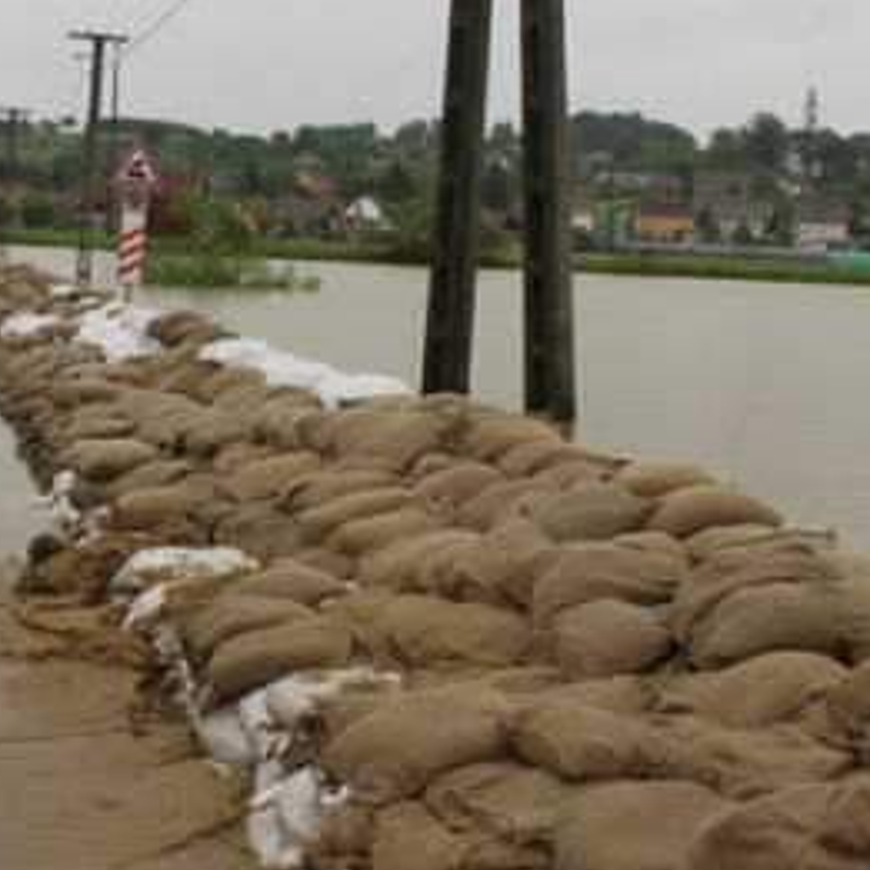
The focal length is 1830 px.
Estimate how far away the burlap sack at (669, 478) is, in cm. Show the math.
Endpoints: (622, 484), (717, 480)
Physical size ≈ 33.5 cm
Size in pixels = √((717 − 622)² + (484 − 480)²) = 95 px
Distance from the camera = focal length × physical size ÷ size in pixels = 1830 × 33.5 ÷ 95 = 645.3 cm
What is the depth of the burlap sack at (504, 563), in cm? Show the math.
Endpoints: (462, 594), (548, 535)
Physical size ≈ 33.6 cm
Size in pixels = √((548 − 462)² + (594 − 535)²) = 104 px
Distance from the camera = focal length × physical size ÷ size in pixels = 1830 × 33.6 ÷ 104 = 591.2 cm
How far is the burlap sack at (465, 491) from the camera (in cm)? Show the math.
Endpoints: (412, 492), (507, 480)
Physical size ≈ 39.1 cm
Size in pixels = √((507 − 412)² + (492 − 480)²) = 96 px
Distance from the camera = focal length × physical size ÷ size in pixels = 1830 × 39.1 ÷ 96 = 745.3 cm
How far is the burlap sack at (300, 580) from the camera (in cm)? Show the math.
Endpoints: (245, 577), (343, 595)
Physical size ≈ 34.2 cm
Size in pixels = √((343 − 245)² + (595 − 577)²) = 100 px
Distance from the camera = focal length × physical size ÷ size in pixels = 1830 × 34.2 ÷ 100 = 625.9 cm
